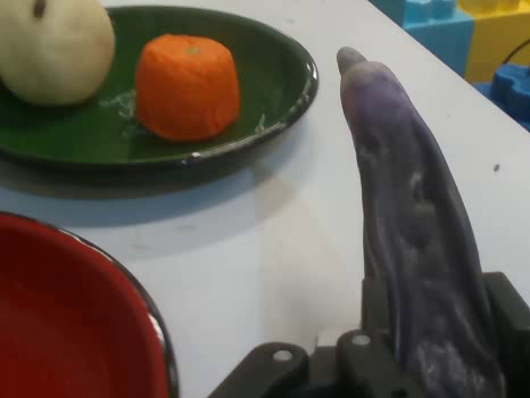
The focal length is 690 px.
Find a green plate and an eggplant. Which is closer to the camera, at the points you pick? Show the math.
Green plate: pixel (96, 135), depth: about 41.8 cm
Eggplant: pixel (421, 250), depth: about 17.4 cm
Compare the depths: 17.4 < 41.8
Answer: eggplant
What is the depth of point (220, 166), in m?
0.40
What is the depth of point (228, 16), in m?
0.50
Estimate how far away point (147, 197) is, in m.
0.37
